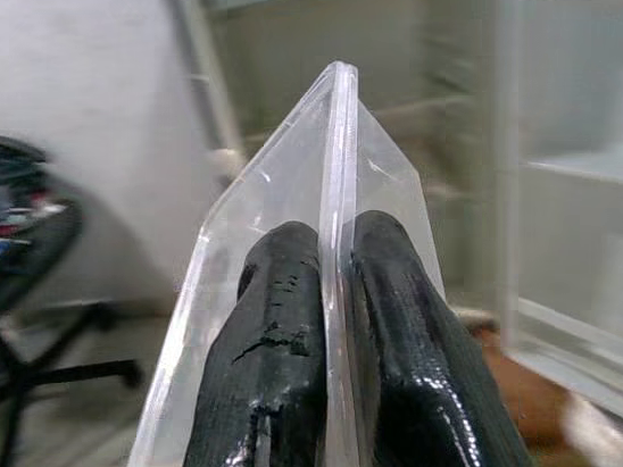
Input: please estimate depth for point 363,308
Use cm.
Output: 6.9 cm
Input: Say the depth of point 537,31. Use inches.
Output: 19.3 in
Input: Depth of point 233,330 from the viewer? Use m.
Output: 0.065 m
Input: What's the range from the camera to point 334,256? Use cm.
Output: 8.8 cm
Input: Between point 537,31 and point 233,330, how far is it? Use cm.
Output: 54.8 cm
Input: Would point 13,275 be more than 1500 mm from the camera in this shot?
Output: no
